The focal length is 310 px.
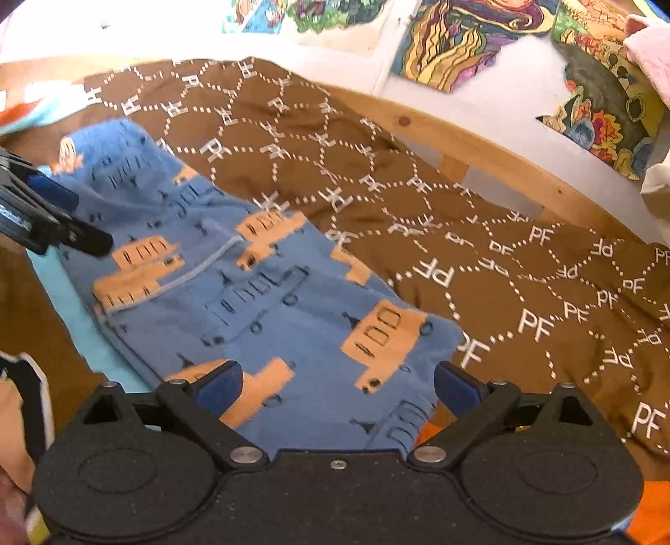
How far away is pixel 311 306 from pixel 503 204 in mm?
393

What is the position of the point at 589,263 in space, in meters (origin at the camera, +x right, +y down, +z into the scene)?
(0.327, -0.035, 0.314)

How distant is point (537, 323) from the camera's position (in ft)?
0.76

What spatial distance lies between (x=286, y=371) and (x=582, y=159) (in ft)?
1.92

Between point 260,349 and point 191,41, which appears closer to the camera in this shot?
point 260,349

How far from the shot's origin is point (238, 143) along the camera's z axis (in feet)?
1.12

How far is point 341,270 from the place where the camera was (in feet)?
0.84

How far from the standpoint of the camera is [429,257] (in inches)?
10.84

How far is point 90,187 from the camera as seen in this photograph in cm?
22.8

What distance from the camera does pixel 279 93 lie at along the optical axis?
423 mm

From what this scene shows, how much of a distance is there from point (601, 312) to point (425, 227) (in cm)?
23.8

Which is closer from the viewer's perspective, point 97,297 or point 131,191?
point 97,297

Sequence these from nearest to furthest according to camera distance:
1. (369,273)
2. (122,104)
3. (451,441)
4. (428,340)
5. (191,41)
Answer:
(451,441), (428,340), (369,273), (122,104), (191,41)

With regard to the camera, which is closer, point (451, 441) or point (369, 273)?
point (451, 441)

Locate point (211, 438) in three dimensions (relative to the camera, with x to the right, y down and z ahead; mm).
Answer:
(-29, 34, 61)

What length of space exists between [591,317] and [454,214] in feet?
0.79

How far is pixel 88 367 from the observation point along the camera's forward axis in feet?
0.45

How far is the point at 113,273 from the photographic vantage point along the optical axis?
0.660 feet

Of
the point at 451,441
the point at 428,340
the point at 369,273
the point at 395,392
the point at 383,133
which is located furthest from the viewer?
the point at 383,133

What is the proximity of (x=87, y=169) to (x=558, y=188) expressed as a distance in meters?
0.63

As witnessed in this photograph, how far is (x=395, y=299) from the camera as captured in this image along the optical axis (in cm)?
23.1

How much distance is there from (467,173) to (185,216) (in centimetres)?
42.6

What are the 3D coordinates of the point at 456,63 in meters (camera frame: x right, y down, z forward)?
(0.218, -0.421, 0.442)
